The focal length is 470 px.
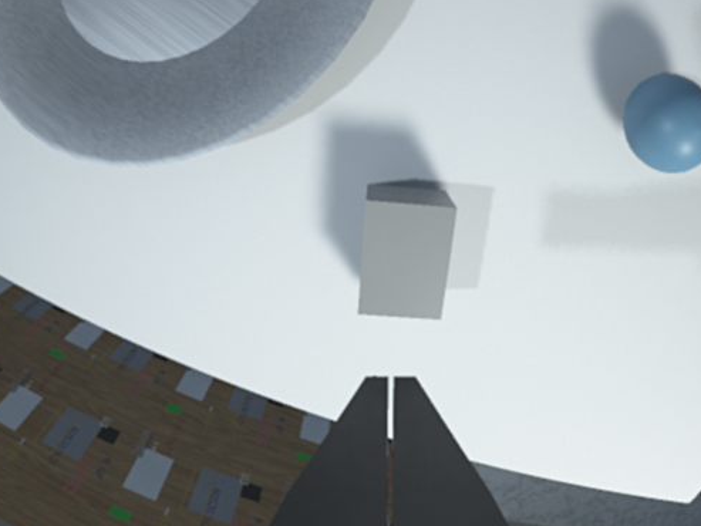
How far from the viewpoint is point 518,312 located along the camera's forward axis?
217 millimetres

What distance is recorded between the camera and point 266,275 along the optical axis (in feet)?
0.710

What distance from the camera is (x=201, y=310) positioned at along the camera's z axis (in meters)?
0.225

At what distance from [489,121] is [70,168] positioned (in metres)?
0.197

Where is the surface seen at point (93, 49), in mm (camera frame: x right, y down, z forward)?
(-117, -95, 177)

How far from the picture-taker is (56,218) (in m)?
0.212

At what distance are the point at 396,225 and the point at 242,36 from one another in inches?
3.86

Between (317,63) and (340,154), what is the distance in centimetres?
4.4

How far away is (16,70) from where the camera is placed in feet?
0.548

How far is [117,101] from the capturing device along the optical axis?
179 mm

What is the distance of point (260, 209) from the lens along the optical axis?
0.673ft

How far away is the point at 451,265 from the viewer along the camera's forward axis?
210mm

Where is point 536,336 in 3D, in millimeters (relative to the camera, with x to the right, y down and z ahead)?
(93, 37, 221)

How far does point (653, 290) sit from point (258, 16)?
0.748 ft
